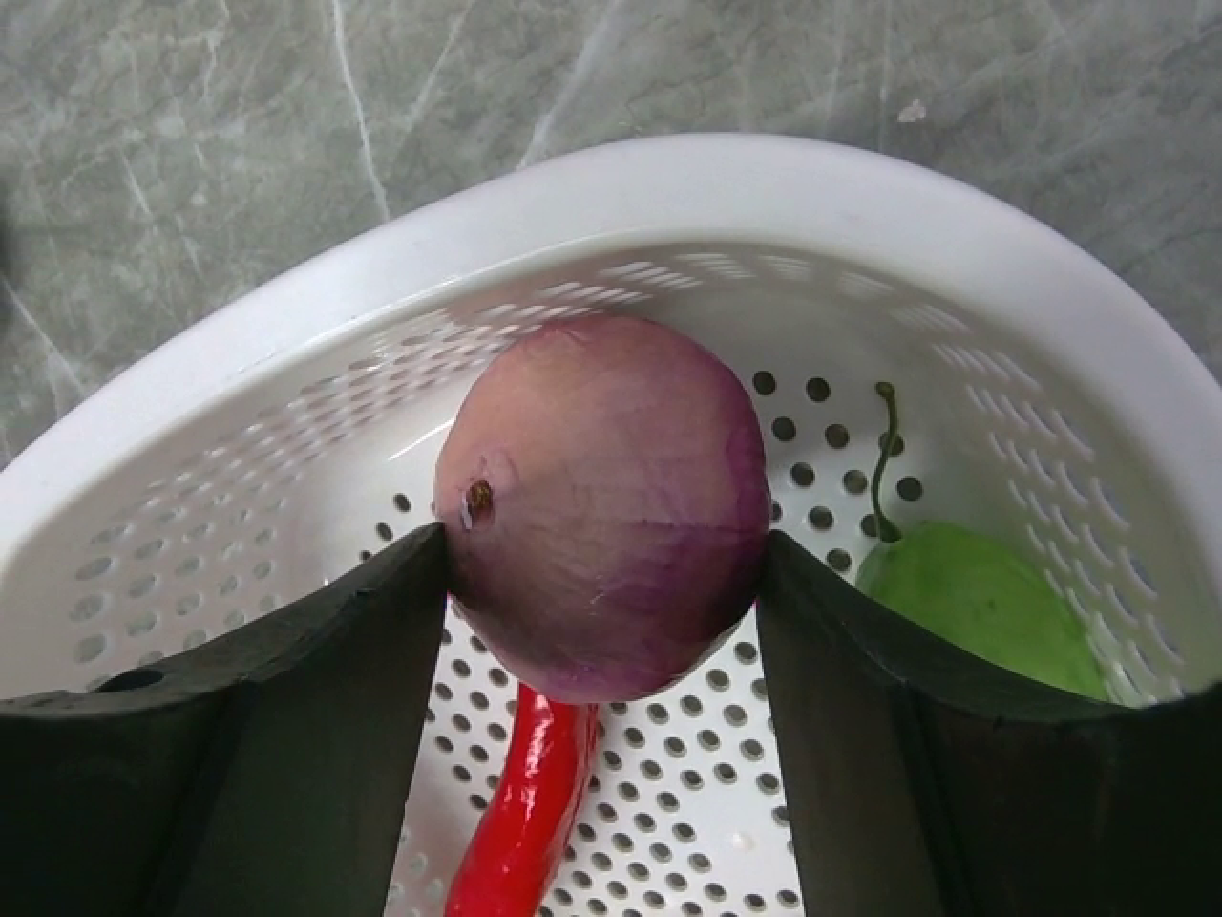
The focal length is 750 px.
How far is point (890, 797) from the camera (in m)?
0.07
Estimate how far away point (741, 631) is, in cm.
19.7
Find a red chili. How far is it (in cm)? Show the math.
Position in the image: (516, 851)
Edge pixels: (494, 801), (572, 828)
Size in pixels = √((572 - 494)² + (828 - 801)²) = 83 px
Real size ≈ 2.3 cm
Depth = focal length · real size / size in pixels = 750 · 2.3 / 83 = 20.8 cm
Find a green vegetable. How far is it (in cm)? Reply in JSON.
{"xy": [948, 577], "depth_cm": 14.5}
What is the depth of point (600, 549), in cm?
12.1
